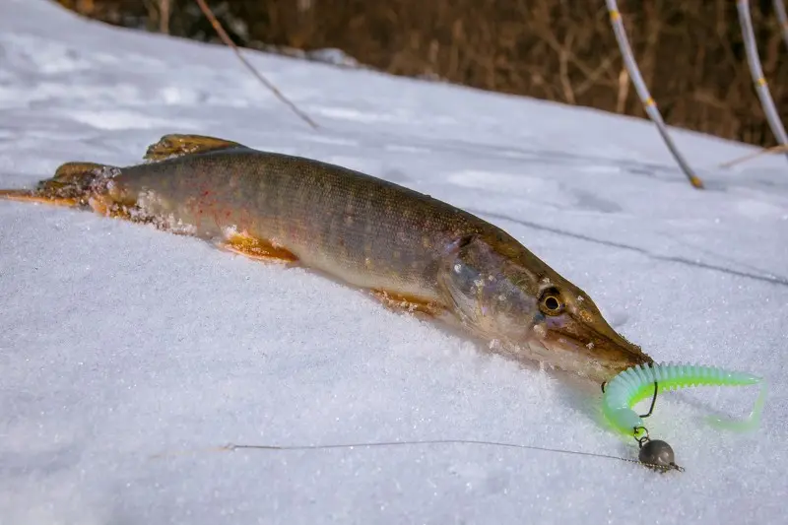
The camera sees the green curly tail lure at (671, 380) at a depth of seventeen inches.
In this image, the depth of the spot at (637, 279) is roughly twenty-three inches.
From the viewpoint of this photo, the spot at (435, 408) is eighteen inches away.
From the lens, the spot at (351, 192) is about twenty-one inches away.
